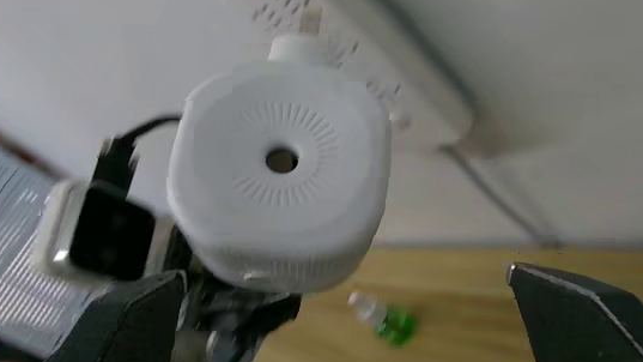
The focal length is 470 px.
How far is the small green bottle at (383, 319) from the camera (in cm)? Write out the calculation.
Real size ≈ 7.9 cm
Edge pixels: (348, 302), (412, 334)
Apparent size = √((412 - 348)² + (334 - 302)²) = 72 px
Depth = focal length × real size / apparent size = 470 × 7.9 / 72 = 51.6 cm
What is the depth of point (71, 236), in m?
0.204
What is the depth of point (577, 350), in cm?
7.8
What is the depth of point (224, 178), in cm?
11.8
